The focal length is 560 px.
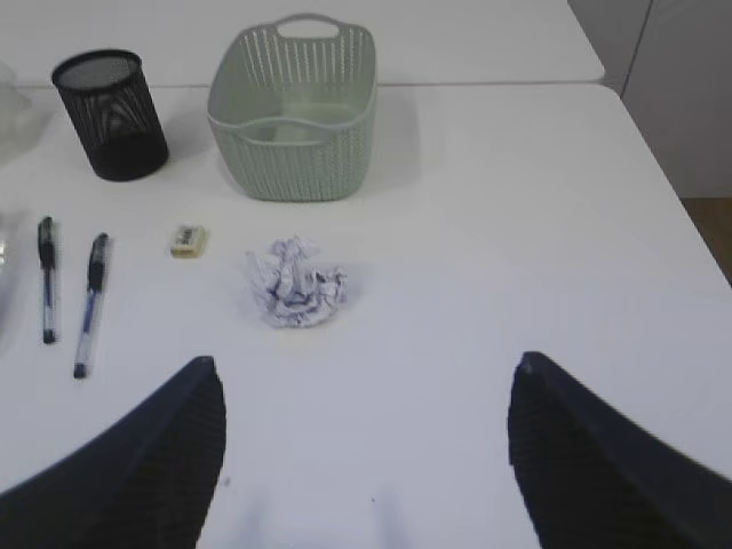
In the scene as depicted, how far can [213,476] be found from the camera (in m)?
0.110

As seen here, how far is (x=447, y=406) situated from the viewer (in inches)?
15.45

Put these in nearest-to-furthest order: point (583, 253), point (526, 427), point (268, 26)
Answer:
point (526, 427)
point (583, 253)
point (268, 26)

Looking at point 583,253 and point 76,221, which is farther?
point 76,221

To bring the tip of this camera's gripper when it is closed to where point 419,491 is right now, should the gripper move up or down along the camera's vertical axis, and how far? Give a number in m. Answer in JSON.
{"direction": "down", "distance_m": 0.123}

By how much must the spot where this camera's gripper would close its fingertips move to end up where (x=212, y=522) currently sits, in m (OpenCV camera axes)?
(-0.094, 0.138, 0.223)

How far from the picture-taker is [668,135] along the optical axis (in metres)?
1.381

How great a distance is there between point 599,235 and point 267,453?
34.1 cm

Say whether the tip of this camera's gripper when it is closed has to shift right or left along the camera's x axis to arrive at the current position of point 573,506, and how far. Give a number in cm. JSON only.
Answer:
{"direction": "right", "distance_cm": 3.3}

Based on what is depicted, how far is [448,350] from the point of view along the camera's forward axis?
1.392 feet

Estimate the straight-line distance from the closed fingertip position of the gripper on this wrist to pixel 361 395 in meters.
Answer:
0.289

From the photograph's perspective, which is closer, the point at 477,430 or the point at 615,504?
the point at 615,504

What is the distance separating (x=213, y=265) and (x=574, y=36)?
59.9 centimetres

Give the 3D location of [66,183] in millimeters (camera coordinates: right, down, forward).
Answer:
(-310, -71, 583)

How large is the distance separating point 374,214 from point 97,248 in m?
0.252

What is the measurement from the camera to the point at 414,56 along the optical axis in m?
0.754

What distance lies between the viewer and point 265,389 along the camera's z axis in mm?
407

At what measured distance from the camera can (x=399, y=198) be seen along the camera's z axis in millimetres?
553

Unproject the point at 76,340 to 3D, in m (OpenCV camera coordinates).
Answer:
(-0.229, 0.069, 0.444)

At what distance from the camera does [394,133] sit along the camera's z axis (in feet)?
2.076

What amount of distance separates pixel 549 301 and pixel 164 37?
26.61 inches

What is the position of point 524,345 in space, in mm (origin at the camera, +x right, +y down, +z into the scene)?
(118, 71, 426)

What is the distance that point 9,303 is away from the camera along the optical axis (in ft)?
1.548

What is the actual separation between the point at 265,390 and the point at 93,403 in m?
0.123

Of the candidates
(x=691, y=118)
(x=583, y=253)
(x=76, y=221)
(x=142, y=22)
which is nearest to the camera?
(x=583, y=253)

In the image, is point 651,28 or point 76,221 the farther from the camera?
point 651,28

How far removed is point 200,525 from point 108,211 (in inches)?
19.93
